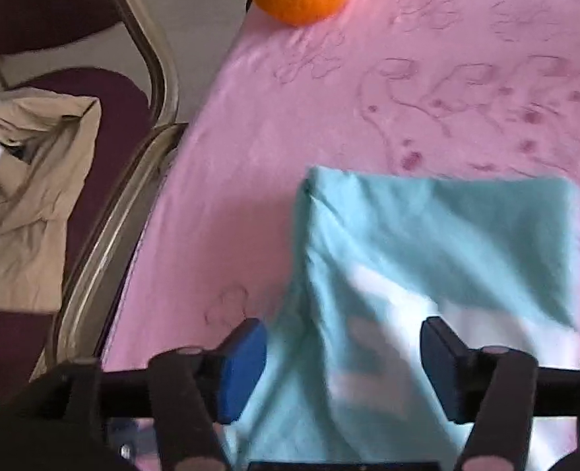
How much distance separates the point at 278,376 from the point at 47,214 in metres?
0.242

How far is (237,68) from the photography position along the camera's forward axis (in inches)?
18.39

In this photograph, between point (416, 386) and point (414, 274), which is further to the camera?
point (414, 274)

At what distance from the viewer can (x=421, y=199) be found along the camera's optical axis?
305mm

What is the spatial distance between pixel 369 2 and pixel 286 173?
0.674 ft

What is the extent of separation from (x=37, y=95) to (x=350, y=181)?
302 millimetres

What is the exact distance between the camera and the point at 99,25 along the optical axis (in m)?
0.462

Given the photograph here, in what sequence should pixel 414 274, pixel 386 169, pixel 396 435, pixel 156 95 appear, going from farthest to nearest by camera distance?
pixel 156 95
pixel 386 169
pixel 414 274
pixel 396 435

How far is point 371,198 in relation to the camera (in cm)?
31.3

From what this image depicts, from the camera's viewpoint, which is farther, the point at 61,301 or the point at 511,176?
the point at 61,301

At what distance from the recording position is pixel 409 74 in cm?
37.8

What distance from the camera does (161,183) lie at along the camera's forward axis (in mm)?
449

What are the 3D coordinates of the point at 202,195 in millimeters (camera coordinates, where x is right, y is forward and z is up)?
(-73, 404, 33)

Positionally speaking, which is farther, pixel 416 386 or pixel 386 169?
pixel 386 169

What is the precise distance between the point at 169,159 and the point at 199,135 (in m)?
0.041

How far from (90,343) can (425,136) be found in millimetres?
324

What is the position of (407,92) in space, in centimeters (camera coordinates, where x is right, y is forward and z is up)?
(9.2, 37.1, 11.4)

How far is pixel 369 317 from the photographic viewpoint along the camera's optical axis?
0.871ft

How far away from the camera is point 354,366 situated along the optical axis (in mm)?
266

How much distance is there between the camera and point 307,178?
33.3 cm

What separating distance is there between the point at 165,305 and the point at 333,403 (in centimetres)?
16.1

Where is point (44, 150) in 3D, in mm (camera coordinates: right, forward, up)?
(-242, 434, 79)

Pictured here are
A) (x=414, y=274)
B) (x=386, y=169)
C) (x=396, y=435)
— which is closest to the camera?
(x=396, y=435)
